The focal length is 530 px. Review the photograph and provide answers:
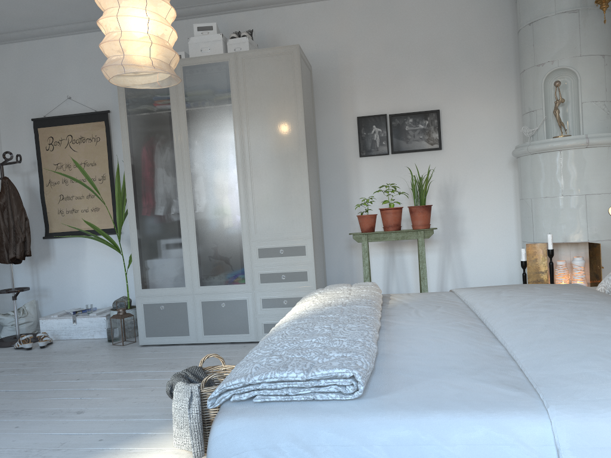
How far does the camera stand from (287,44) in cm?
458

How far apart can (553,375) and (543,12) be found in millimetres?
3264

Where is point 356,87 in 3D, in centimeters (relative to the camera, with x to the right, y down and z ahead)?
(43, -128, 450)

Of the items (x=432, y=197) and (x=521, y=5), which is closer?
(x=521, y=5)

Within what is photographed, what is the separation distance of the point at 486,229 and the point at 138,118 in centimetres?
491

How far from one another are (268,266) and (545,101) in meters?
2.30

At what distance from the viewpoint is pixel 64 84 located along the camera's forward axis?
4.93 metres

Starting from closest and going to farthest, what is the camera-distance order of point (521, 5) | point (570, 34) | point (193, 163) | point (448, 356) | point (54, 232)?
point (448, 356), point (570, 34), point (521, 5), point (54, 232), point (193, 163)

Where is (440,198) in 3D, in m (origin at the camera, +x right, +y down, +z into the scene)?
(1.14, -0.34, 4.45)

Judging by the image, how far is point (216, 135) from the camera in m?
6.95

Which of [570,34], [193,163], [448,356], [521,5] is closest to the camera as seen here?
[448,356]

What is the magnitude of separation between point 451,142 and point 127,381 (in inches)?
121

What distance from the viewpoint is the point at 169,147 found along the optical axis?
6890 mm

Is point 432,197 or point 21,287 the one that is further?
point 21,287

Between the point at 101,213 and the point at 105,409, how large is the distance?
255 centimetres

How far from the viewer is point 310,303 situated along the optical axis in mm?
2113

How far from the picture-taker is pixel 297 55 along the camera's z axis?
3.83m

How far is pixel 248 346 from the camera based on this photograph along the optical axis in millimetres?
3913

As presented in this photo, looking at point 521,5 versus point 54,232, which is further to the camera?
point 54,232

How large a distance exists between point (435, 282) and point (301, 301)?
7.99 ft

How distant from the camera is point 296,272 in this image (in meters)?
3.93

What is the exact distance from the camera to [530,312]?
5.32 ft

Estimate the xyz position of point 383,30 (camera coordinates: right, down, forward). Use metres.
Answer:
(0.65, -1.75, 4.44)
